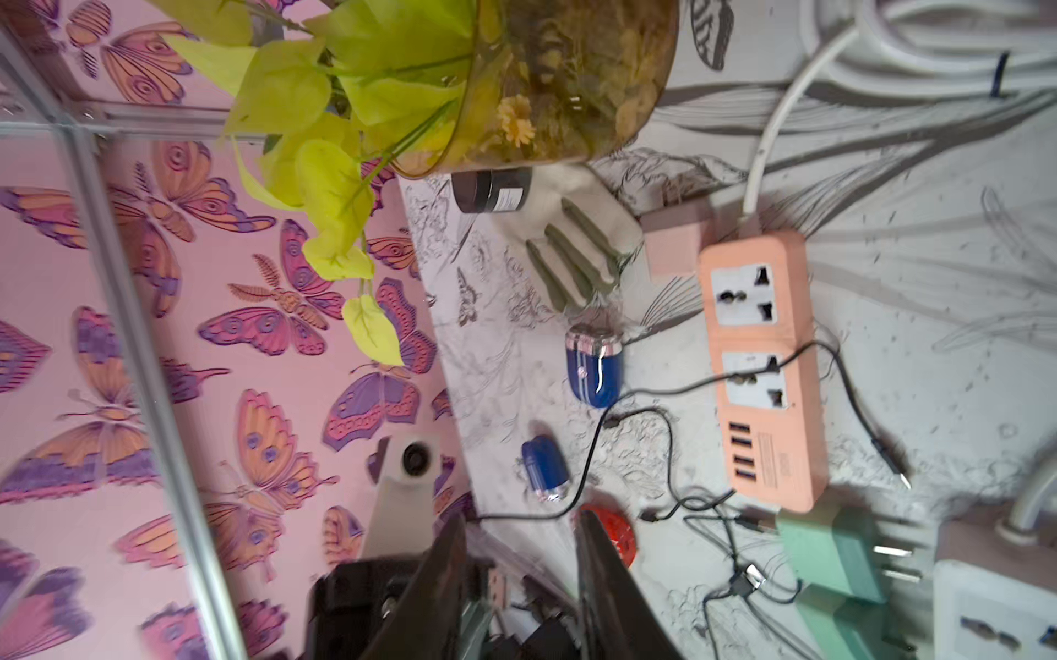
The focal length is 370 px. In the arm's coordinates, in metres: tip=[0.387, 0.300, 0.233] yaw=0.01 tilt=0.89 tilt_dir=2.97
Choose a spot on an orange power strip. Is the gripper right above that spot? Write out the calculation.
Orange power strip: at (754, 366)
Spot straight below the gripper: (786, 346)
Offset right in the picture ≈ -0.013 m
Offset up in the picture ≈ -0.017 m
Picture right, in the arm's axes = (cos(yaw), sin(yaw)) = (cos(0.01), sin(0.01)) = (1.000, 0.010)
Picture up, in the arm's axes = (-sin(yaw), cos(yaw)) = (-0.010, 1.000)
Move = offset right × picture right + offset up × picture up = -0.013 × (1.000, 0.010) + (-0.017) × (-0.010, 1.000) = (-0.013, -0.017) m
Target = tip + move = (0.387, 0.300) + (-0.013, -0.017) = (0.374, 0.283) m
Distance to move = √((-0.013)² + (-0.017)²) = 0.021 m
Lined up (within 0.02 m)? 0.021 ≥ 0.02, so no
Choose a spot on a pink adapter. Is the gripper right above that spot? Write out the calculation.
Pink adapter: at (674, 246)
Spot straight below the gripper: (786, 346)
Offset right in the picture ≈ -0.076 m
Offset up in the picture ≈ 0.045 m
Picture right, in the arm's axes = (cos(yaw), sin(yaw)) = (cos(0.01), sin(0.01)) = (1.000, 0.010)
Picture up, in the arm's axes = (-sin(yaw), cos(yaw)) = (-0.010, 1.000)
Move = offset right × picture right + offset up × picture up = -0.076 × (1.000, 0.010) + 0.045 × (-0.010, 1.000) = (-0.076, 0.044) m
Target = tip + move = (0.387, 0.300) + (-0.076, 0.044) = (0.311, 0.344) m
Distance to move = √((-0.076)² + 0.044²) = 0.088 m
Lined up (within 0.02 m)? 0.088 ≥ 0.02, so no
